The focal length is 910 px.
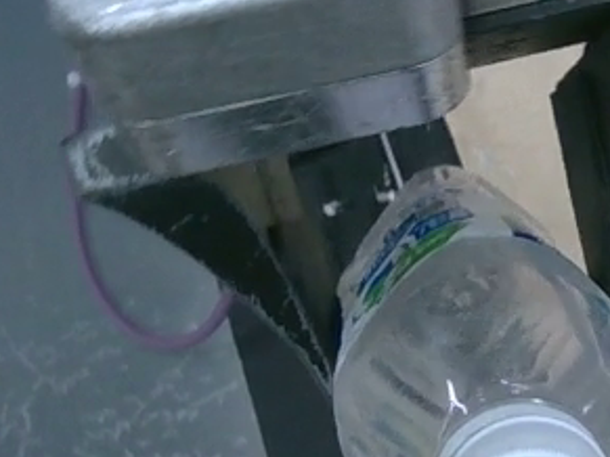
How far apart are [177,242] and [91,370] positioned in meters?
0.376

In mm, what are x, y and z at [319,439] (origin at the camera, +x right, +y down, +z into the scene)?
(8, 108, 476)

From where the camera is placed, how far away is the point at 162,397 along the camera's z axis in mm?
525

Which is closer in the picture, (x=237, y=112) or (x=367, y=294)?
(x=237, y=112)

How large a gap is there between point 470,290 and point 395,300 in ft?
0.053

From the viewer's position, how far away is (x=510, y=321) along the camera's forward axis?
0.182 meters

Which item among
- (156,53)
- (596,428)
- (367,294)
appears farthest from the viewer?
(367,294)

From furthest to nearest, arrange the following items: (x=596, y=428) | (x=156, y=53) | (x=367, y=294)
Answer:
(x=367, y=294) → (x=596, y=428) → (x=156, y=53)

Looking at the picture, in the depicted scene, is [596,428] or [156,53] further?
[596,428]

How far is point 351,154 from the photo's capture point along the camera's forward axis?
50.9 cm

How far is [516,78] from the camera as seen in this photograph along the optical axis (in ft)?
1.563

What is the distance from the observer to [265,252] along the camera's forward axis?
201 mm

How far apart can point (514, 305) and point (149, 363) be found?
1.232 ft

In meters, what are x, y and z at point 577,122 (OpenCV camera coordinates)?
(0.064, -0.026, 0.210)

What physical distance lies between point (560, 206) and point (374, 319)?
11.12 inches

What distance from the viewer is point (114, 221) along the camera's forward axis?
564mm

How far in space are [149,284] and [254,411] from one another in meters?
0.099

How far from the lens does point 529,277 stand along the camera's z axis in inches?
7.35

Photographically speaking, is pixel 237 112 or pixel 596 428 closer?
pixel 237 112

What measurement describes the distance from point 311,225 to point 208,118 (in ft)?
0.451

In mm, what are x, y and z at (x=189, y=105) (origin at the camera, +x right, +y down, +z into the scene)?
(-12, -13, 108)

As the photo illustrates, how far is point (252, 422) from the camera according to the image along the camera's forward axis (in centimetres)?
49.7

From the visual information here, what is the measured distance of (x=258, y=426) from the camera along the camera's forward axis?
495 mm
